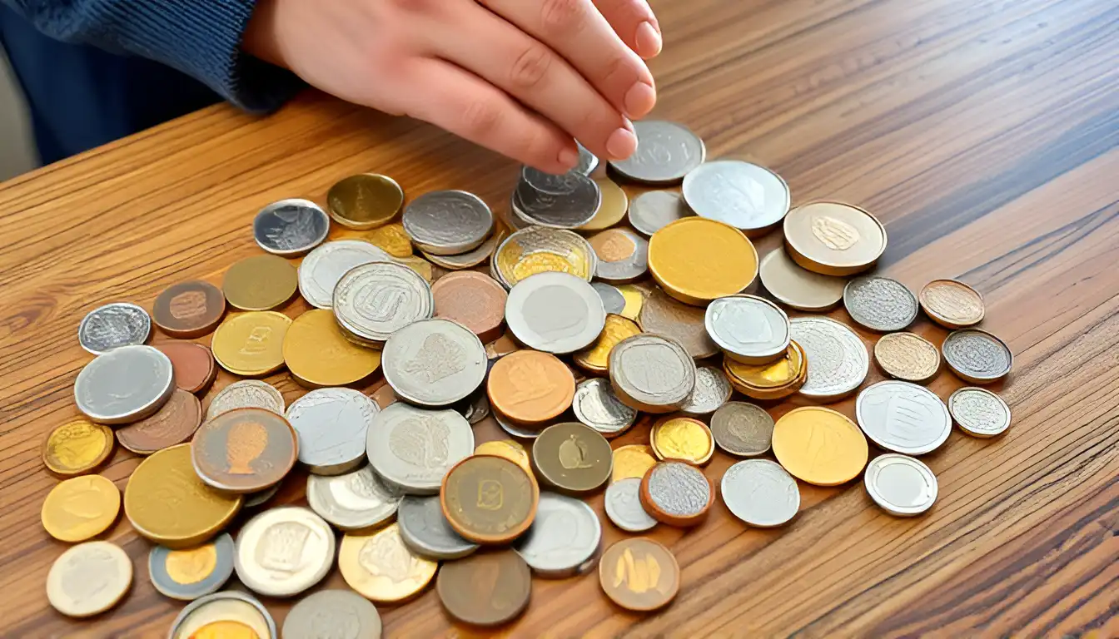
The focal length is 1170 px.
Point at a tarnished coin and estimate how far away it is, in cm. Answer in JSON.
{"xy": [124, 385], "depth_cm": 27.9}
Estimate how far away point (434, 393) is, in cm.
27.7
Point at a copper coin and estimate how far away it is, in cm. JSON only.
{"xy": [244, 450], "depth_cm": 26.5}
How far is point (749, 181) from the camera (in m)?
0.33
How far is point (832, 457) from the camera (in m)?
0.28
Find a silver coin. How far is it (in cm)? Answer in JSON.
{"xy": [737, 194], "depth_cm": 32.9}
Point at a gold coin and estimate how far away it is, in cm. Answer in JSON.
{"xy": [702, 260], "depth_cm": 31.0}
